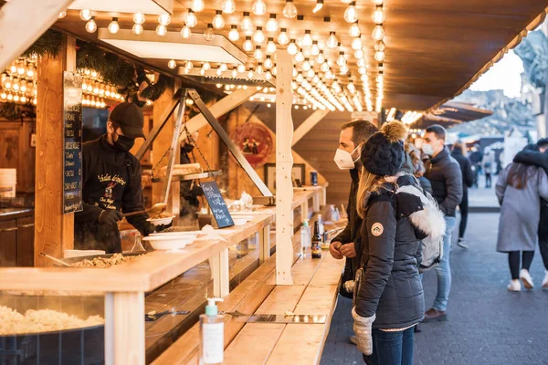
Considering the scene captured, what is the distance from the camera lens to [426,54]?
6.54 metres

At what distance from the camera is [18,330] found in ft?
9.03

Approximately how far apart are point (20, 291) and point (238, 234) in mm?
1730

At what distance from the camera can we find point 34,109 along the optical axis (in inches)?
526

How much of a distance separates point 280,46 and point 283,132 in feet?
2.13

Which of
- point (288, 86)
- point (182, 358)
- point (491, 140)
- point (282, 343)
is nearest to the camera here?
point (182, 358)

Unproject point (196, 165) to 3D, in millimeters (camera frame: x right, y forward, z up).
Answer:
(-865, 8164, 189)

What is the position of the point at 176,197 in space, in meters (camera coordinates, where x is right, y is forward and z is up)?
(-1.36, 10.15, -0.21)

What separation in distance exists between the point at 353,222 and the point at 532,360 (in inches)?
110

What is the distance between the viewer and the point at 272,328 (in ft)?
13.0

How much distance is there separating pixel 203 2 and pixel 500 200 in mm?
6899

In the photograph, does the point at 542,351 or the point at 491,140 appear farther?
the point at 491,140

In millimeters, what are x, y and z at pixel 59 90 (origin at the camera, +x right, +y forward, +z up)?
(-1783, 6062, 764)

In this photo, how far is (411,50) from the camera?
20.8ft

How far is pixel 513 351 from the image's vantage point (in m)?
6.72

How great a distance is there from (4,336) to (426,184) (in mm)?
5218

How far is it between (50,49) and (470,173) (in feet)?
30.3

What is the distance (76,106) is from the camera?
6297 mm

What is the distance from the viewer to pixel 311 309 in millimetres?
4465

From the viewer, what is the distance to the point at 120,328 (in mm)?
2627

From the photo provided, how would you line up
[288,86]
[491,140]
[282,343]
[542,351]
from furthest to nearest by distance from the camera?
1. [491,140]
2. [542,351]
3. [288,86]
4. [282,343]

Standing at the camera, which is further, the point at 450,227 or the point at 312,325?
the point at 450,227
